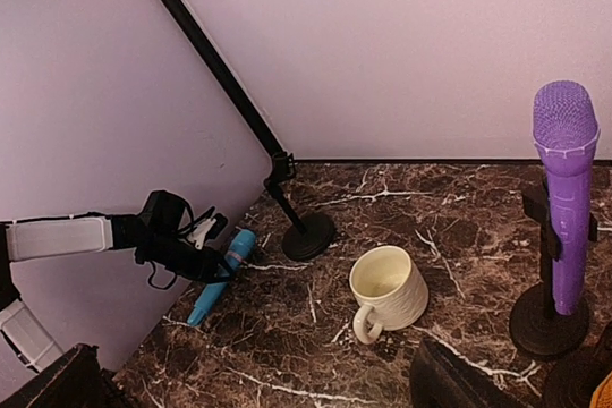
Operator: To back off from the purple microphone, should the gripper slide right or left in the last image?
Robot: Left.
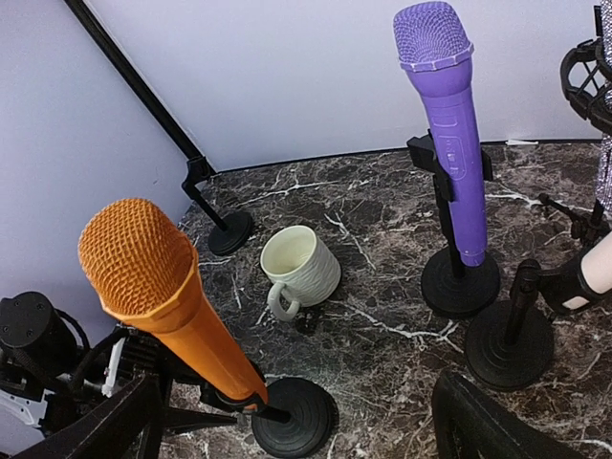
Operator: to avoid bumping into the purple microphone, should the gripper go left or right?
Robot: Left.
